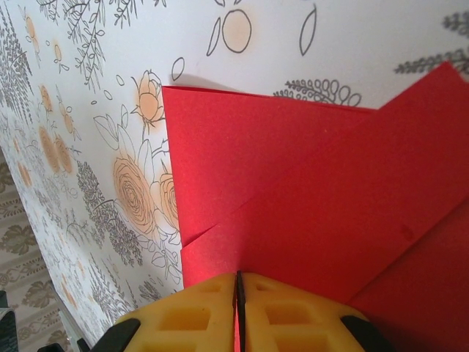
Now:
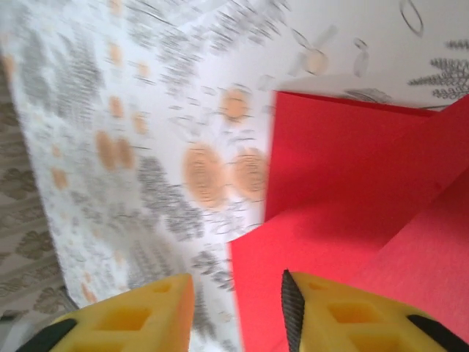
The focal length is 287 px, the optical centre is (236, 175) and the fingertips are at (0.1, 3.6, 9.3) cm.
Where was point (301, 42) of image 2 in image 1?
[219, 1]
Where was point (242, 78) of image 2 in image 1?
[151, 61]
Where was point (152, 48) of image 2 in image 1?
[61, 21]
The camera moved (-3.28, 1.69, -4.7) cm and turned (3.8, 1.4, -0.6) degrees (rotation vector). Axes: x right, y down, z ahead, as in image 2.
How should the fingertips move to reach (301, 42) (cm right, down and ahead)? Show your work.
Same point in image 1: (219, 1)
Lens distortion: small
Corrected for the turn = (219, 1) rotated by (-3.8, -1.4, 0.6) degrees = (214, 26)
Disparity in x = 214 - 301 = -87 px
Pixels from centre = 214 - 236 = -22 px
Depth = (focal length * move right - pixels from centre * move ahead) / disparity = (287 * (-3.28) - (-22) * (-4.7)) / (-87) = (-941.36 - 103.4) / (-87) = -1044.76 / (-87) = 12.0 cm
Right of the camera = (x - centre x) * depth / focal length = (301 - 236) * 12.0 / 287 = 2.7 cm
Down from the camera = (y - centre y) * depth / focal length = (42 - 175) * 12.0 / 287 = -5.6 cm
Offset = (right, down, depth) - fingertips = (2.7, -5.6, 12.0) - (0.1, 3.6, 9.3) = (2.6, -9.2, 2.7) cm
If I closed now, would that point be between the fingertips? no
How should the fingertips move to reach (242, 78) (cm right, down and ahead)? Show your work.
Same point in image 1: (151, 61)
Lens distortion: small
Corrected for the turn = (151, 61) rotated by (-3.8, -1.4, 0.6) degrees = (147, 81)
Disparity in x = 147 - 242 = -95 px
Pixels from centre = 147 - 236 = -89 px
Depth = (focal length * move right - pixels from centre * move ahead) / disparity = (287 * (-3.28) - (-89) * (-4.7)) / (-95) = (-941.36 - 418.3) / (-95) = -1359.66 / (-95) = 14.3 cm
Right of the camera = (x - centre x) * depth / focal length = (242 - 236) * 14.3 / 287 = 0.3 cm
Down from the camera = (y - centre y) * depth / focal length = (78 - 175) * 14.3 / 287 = -4.8 cm
Offset = (right, down, depth) - fingertips = (0.3, -4.8, 14.3) - (0.1, 3.6, 9.3) = (0.2, -8.4, 5.0) cm
If I closed now, would that point be between the fingertips? no
